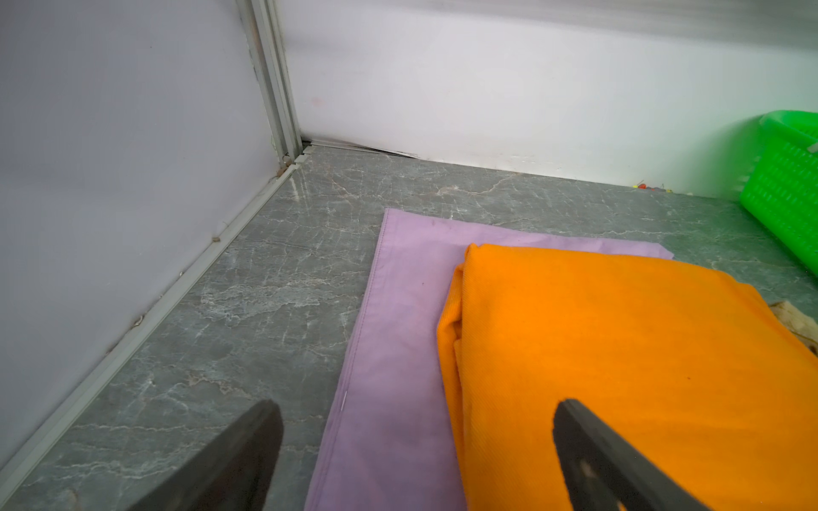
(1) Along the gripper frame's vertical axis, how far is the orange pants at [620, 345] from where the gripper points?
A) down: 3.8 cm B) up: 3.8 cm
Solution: A
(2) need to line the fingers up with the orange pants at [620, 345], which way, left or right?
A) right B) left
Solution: A
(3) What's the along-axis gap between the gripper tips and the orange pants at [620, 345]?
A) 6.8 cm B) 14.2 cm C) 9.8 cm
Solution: A
